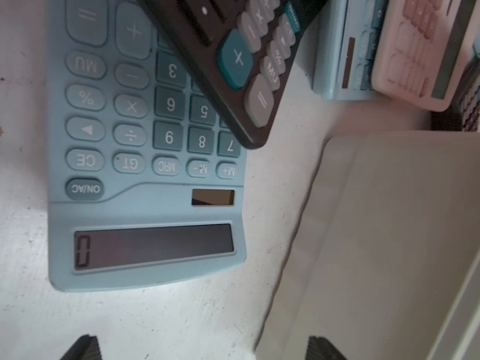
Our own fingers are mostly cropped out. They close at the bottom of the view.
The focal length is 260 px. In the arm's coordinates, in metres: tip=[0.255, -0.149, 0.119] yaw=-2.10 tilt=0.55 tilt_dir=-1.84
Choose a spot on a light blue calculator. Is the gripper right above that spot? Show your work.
Light blue calculator: pixel (148, 158)
Where the gripper would land: (158, 265)
Gap right in the picture ≈ 0.004 m
Gap up in the picture ≈ 0.054 m
Picture right, in the arm's axes = (cos(yaw), sin(yaw)) = (cos(-2.10), sin(-2.10)) = (-0.505, -0.863)
Picture up, in the arm's axes = (-sin(yaw), cos(yaw)) = (0.863, -0.505)
Move = gap right * picture right + gap up * picture up = 0.004 * (-0.505, -0.863) + 0.054 * (0.863, -0.505) = (0.045, -0.031) m
Target = tip + move = (0.255, -0.149) + (0.045, -0.031) = (0.300, -0.180) m
Distance to move = sqrt(0.045^2 + (-0.031)^2) = 0.055 m
Lined up (within 0.02 m)? 0.055 >= 0.02, so no
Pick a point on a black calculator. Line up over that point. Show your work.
Black calculator: pixel (233, 24)
Where the gripper would land: (158, 265)
Gap right in the picture ≈ 0.036 m
Gap up in the picture ≈ 0.113 m
Picture right, in the arm's axes = (cos(yaw), sin(yaw)) = (cos(-2.10), sin(-2.10)) = (-0.505, -0.863)
Picture up, in the arm's axes = (-sin(yaw), cos(yaw)) = (0.863, -0.505)
Move = gap right * picture right + gap up * picture up = 0.036 * (-0.505, -0.863) + 0.113 * (0.863, -0.505) = (0.079, -0.088) m
Target = tip + move = (0.255, -0.149) + (0.079, -0.088) = (0.334, -0.237) m
Distance to move = sqrt(0.079^2 + (-0.088)^2) = 0.118 m
Already lined up (within 0.02 m)? 0.118 >= 0.02, so no
